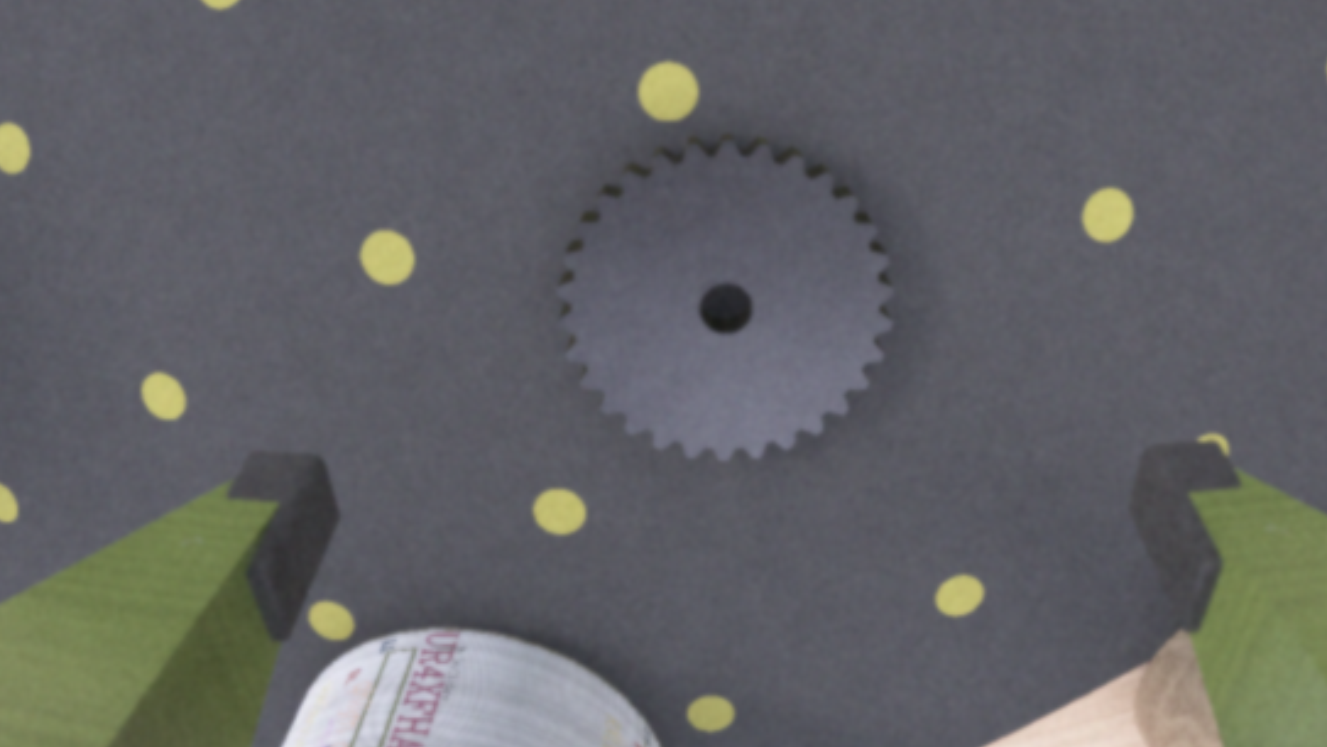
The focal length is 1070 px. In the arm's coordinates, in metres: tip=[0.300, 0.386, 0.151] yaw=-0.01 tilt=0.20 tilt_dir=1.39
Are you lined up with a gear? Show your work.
Gear: pixel (703, 243)
Where the gripper would land: (718, 304)
Error right in the image ~ -0.002 m
Error up in the image ~ 0.012 m
Image right, in the arm's axes = (cos(yaw), sin(yaw)) = (cos(-0.01), sin(-0.01)) = (1.000, -0.010)
Image up, in the arm's axes = (-sin(yaw), cos(yaw)) = (0.010, 1.000)
Move = error right * image right + error up * image up = -0.002 * (1.000, -0.010) + 0.012 * (0.010, 1.000) = (-0.002, 0.012) m
New position = tip + move = (0.300, 0.386) + (-0.002, 0.012) = (0.298, 0.398) m
Length of the move = sqrt((-0.002)**2 + 0.012**2) = 0.012 m
Lined up (within 0.02 m)? 0.012 < 0.02, so yes
